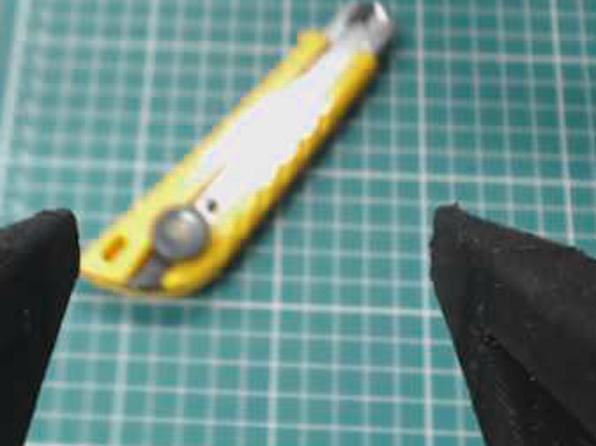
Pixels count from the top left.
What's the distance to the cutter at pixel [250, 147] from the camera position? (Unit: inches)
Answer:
around 15.0 inches
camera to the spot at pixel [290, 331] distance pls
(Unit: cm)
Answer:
around 36.9 centimeters
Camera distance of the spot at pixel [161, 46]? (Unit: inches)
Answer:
around 16.0 inches
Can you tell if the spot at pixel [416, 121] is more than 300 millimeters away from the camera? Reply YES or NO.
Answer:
YES
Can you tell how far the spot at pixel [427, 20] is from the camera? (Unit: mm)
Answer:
around 414 millimeters
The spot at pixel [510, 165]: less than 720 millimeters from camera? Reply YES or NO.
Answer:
YES
